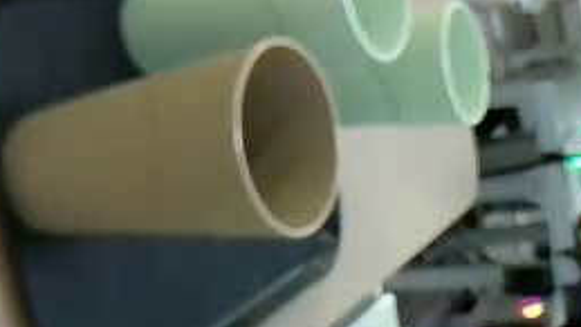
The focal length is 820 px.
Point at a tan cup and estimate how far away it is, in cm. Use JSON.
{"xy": [214, 146], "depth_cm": 31.4}
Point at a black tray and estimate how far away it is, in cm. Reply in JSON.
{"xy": [128, 314], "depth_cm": 47.5}
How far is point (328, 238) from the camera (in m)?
0.68
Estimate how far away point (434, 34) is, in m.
0.51
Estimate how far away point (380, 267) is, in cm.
77.9
